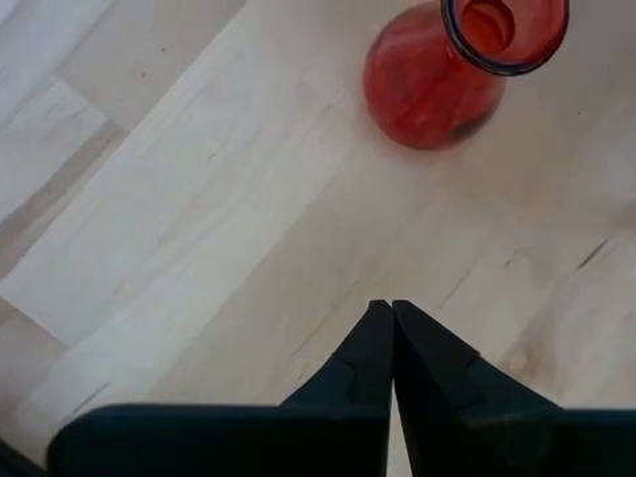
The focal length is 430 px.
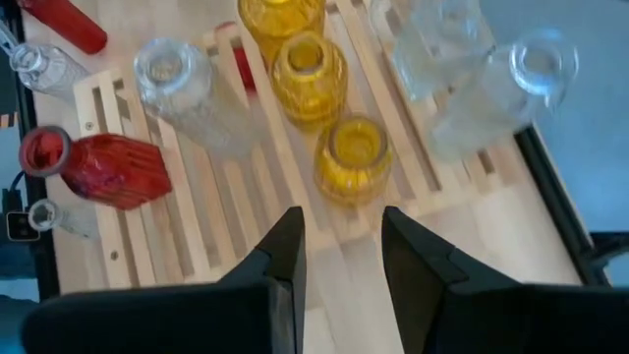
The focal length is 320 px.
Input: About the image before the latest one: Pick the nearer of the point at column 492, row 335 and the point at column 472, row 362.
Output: the point at column 472, row 362
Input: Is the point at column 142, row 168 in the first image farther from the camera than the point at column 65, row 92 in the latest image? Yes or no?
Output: no
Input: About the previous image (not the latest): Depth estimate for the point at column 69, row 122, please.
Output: 0.226 m
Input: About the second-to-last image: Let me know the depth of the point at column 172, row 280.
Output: 0.232 m
